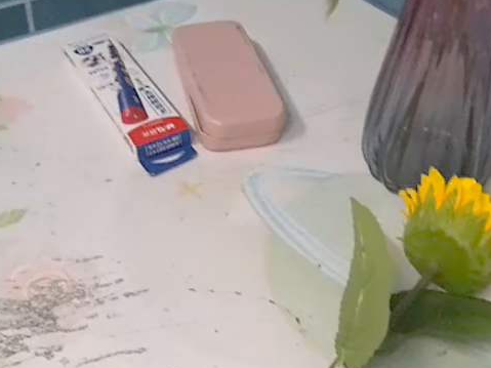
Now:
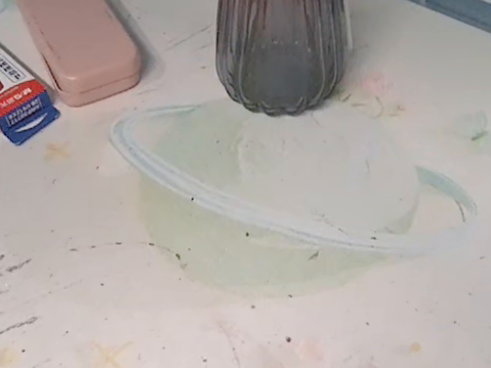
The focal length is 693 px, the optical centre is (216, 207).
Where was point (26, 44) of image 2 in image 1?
[174, 83]
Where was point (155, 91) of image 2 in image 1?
[294, 152]
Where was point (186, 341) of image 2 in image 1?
out of view
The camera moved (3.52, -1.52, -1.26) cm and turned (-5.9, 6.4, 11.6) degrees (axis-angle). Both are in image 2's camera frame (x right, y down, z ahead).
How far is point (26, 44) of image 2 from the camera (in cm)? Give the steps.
In image 1: (174, 83)
Lens distortion: small, but non-square pixels can throw off triangulation
Estimated depth ≈ 62.0 cm
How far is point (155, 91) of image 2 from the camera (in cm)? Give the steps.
In image 1: (294, 152)
Lens distortion: small, but non-square pixels can throw off triangulation
Estimated depth ≈ 57.2 cm
